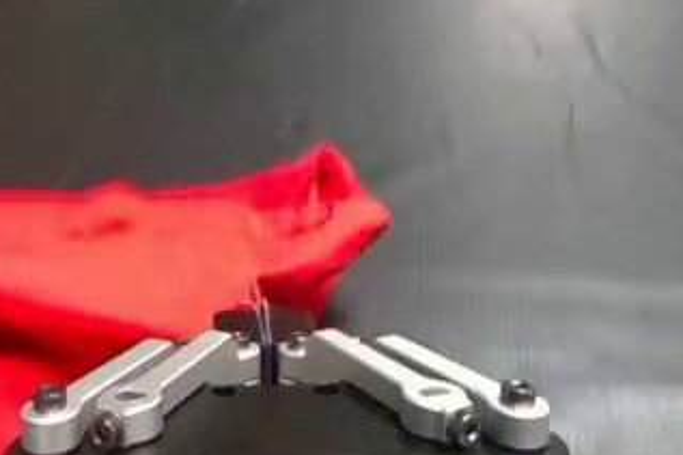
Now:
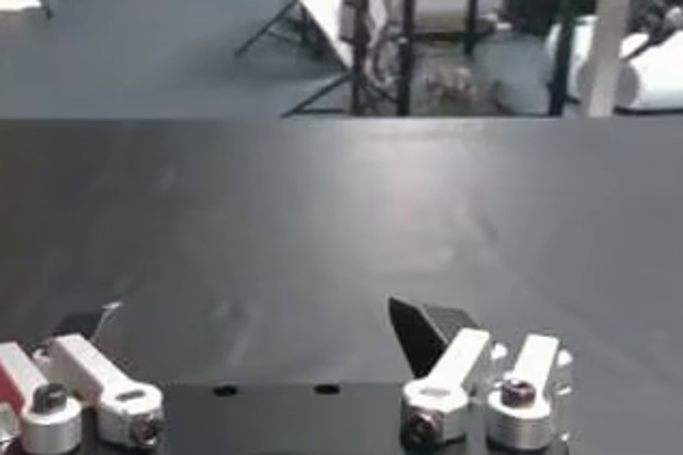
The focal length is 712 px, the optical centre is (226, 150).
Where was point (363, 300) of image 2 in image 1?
[442, 115]
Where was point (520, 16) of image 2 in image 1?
out of view
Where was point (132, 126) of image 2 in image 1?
out of view
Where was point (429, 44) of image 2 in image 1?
out of view
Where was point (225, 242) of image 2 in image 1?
[302, 59]
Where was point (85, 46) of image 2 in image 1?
out of view
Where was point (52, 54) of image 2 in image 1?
out of view
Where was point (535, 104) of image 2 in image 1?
out of view
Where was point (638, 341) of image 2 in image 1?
out of view
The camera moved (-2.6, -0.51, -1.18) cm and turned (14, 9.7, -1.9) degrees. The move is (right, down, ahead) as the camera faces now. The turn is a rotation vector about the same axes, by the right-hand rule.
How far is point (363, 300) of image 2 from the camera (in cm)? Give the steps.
Same point in image 1: (442, 115)
Lens distortion: small
Without the rotation = (442, 115) rotated by (-14, -9.7, 1.9) degrees = (316, 294)
Parallax in x = 316 - 363 = -47 px
Pixels from centre = 316 - 226 = 90 px
Depth = (focal length × move right - pixels from centre × move ahead) / parallax = (712 × (-2.6) - 90 × (-1.18)) / (-47) = (-1851.2 - (-106.2)) / (-47) = -1745 / (-47) = 37.1 cm
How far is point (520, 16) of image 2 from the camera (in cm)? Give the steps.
Same point in image 1: out of view, so can't triangulate
Depth ≈ 363.5 cm
